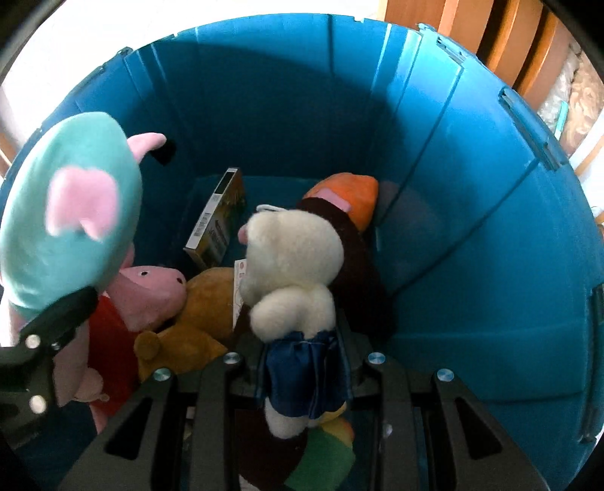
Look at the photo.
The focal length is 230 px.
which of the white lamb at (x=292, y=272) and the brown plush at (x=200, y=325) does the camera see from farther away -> The brown plush
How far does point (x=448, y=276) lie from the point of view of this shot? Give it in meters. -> About 0.139 m
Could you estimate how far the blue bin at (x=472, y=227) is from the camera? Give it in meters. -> About 0.116 m
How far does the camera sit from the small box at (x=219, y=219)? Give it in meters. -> About 0.299 m
